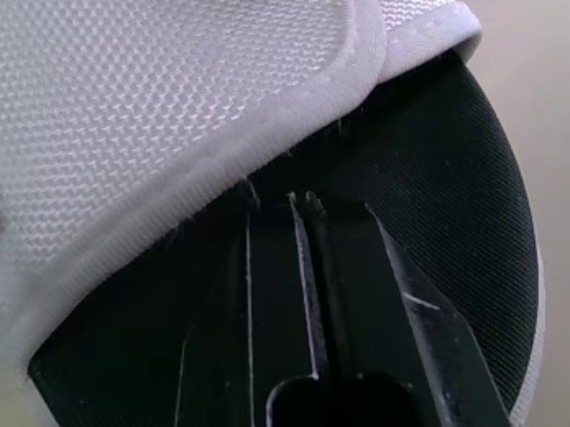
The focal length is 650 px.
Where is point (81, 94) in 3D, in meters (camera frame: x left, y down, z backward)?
(0.027, -0.016, -0.082)

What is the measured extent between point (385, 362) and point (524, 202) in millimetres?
47

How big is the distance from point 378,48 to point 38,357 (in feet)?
0.207

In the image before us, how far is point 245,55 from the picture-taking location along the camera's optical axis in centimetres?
8.4

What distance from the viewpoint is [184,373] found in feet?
0.221

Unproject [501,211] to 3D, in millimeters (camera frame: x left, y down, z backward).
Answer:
(-32, -1, -95)

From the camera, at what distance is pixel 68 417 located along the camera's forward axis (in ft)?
0.293

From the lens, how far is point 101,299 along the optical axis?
90 mm

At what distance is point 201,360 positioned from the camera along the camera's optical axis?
0.067 m

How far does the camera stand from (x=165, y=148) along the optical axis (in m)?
0.079

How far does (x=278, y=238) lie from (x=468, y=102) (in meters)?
0.043

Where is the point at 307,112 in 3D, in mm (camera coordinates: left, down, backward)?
(-3, -13, -82)

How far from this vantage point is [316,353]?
0.204ft

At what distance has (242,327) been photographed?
2.64 inches

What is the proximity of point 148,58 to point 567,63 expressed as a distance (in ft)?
0.323

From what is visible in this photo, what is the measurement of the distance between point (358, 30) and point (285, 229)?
0.029 metres

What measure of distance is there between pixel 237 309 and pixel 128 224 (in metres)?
0.018

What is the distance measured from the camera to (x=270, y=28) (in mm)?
86
